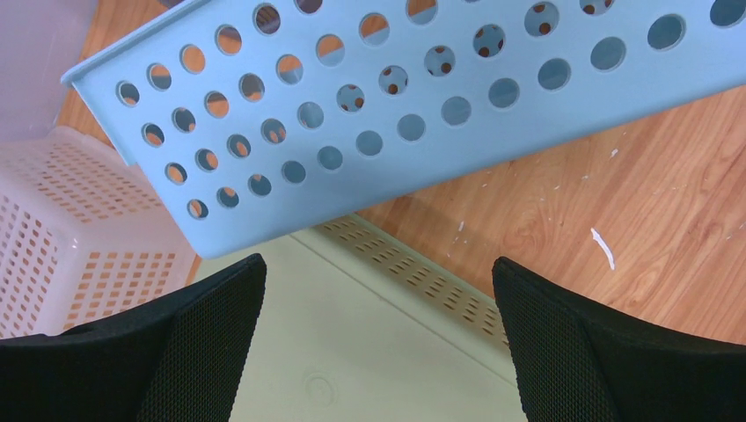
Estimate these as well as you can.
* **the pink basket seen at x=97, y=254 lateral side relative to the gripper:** Left.
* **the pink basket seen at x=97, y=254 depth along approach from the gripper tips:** 98 mm.
